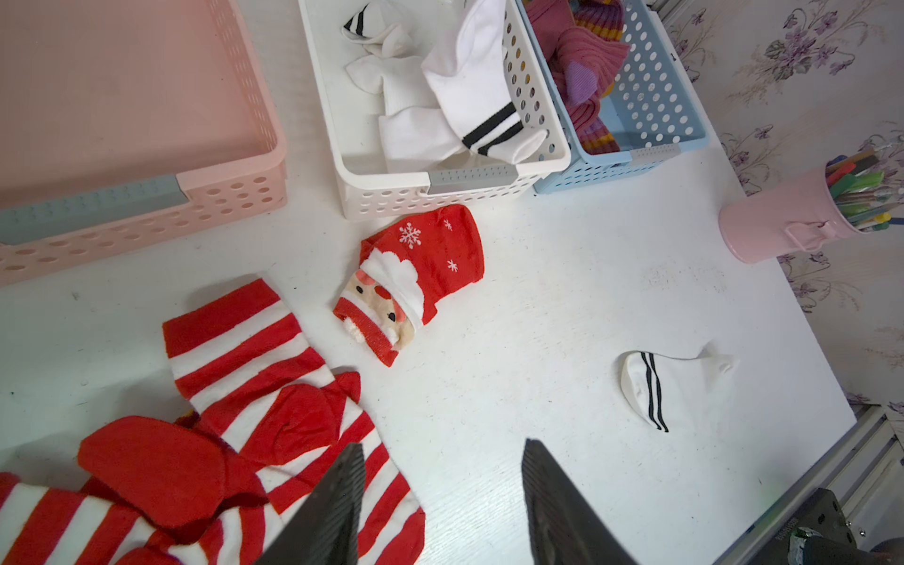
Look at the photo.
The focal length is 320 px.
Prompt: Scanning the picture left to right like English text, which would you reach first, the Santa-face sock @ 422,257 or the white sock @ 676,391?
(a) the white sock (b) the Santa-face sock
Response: (b) the Santa-face sock

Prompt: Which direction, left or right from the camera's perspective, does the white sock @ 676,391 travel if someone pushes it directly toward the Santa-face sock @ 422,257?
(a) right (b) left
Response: (b) left

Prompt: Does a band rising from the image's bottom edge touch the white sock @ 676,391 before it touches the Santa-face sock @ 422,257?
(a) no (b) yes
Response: (b) yes

